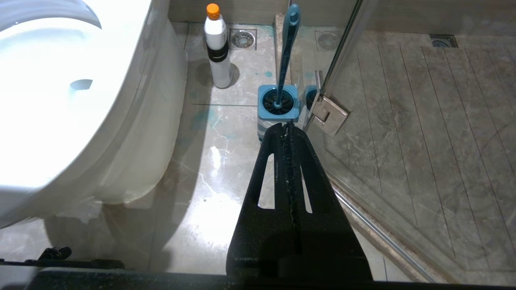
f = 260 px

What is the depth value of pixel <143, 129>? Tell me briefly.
Pixel <143, 129> sits 54.2 centimetres from the camera.
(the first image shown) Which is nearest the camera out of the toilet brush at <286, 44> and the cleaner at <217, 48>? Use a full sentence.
In the depth comparison of the toilet brush at <286, 44> and the cleaner at <217, 48>, the closer one is the toilet brush.
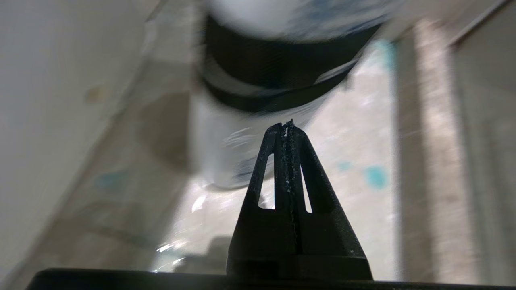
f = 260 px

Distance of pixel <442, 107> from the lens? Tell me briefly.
Looking through the camera, pixel <442, 107> is about 30.5 centimetres away.
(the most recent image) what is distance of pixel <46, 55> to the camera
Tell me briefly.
The range from the camera to pixel <46, 55> is 16.8 centimetres.
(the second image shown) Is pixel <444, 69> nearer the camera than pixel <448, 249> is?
No
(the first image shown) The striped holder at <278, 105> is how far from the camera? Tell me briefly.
The depth of the striped holder at <278, 105> is 62.6 centimetres.
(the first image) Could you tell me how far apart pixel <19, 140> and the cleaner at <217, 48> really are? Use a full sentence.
A string stretched from pixel <19, 140> to the cleaner at <217, 48> would measure 46.4 centimetres.
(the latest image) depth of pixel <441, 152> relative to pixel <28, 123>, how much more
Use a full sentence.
The distance from the camera to pixel <441, 152> exceeds that to pixel <28, 123> by 10.9 centimetres.
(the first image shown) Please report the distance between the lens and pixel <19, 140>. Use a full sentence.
Seen from the camera, pixel <19, 140> lies at a depth of 47.2 centimetres.
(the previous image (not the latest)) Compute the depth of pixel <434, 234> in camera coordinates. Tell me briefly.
Pixel <434, 234> is at a depth of 65.1 centimetres.
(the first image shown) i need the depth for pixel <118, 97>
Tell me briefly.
In camera coordinates, pixel <118, 97> has a depth of 36.2 centimetres.
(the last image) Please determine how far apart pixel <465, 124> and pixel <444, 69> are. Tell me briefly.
The 3D distance between pixel <465, 124> and pixel <444, 69> comes to 8.0 centimetres.
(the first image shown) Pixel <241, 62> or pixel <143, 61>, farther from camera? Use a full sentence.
Comparing pixel <241, 62> with pixel <143, 61>, the object at greater depth is pixel <241, 62>.
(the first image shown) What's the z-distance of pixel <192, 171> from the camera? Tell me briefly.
Looking through the camera, pixel <192, 171> is about 72.1 centimetres away.
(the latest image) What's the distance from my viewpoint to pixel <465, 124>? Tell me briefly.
The z-distance from the camera to pixel <465, 124> is 30.2 centimetres.
